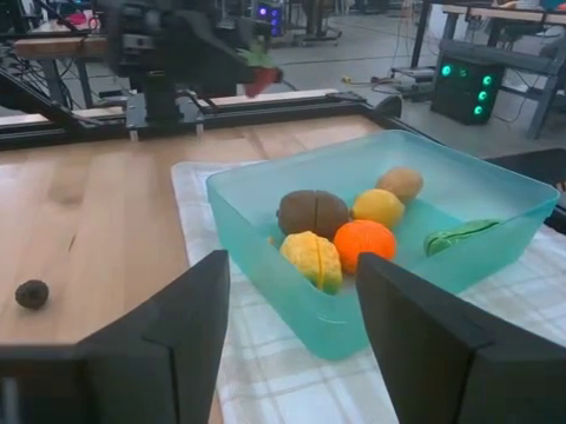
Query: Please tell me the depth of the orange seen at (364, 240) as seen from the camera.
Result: 32.2 cm.
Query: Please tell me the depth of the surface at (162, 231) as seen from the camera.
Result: 38.8 cm.
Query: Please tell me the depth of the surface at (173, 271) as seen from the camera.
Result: 33.7 cm.
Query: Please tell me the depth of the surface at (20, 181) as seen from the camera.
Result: 47.3 cm.
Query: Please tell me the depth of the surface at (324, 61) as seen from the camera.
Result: 462.6 cm.
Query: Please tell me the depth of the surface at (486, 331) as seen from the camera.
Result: 6.5 cm.
